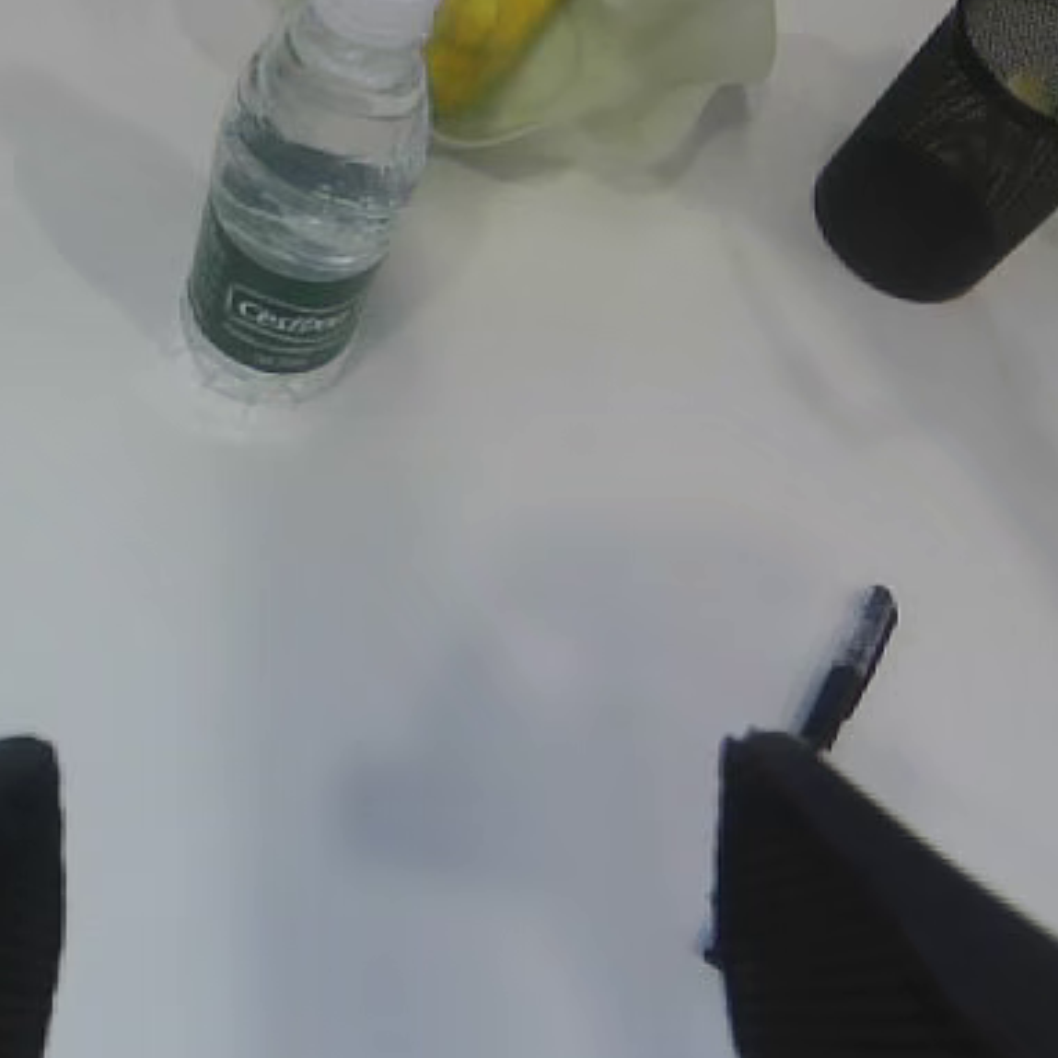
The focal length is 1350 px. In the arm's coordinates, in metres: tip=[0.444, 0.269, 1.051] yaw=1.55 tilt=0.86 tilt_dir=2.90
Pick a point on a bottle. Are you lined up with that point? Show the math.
Bottle: pixel (321, 153)
Going straight down, the gripper lands at: (108, 1051)
Error right in the picture ≈ 0.024 m
Error up in the picture ≈ 0.213 m
Picture right, in the arm's axes = (cos(yaw), sin(yaw)) = (cos(1.55), sin(1.55)) = (0.021, 1.000)
Picture up, in the arm's axes = (-sin(yaw), cos(yaw)) = (-1.000, 0.021)
Move = error right × picture right + error up × picture up = 0.024 × (0.021, 1.000) + 0.213 × (-1.000, 0.021) = (-0.212, 0.028) m
New position = tip + move = (0.444, 0.269) + (-0.212, 0.028) = (0.232, 0.297) m
Length of the move = √((-0.212)² + 0.028²) = 0.214 m
Lined up (within 0.02 m)? 0.214 ≥ 0.02, so no
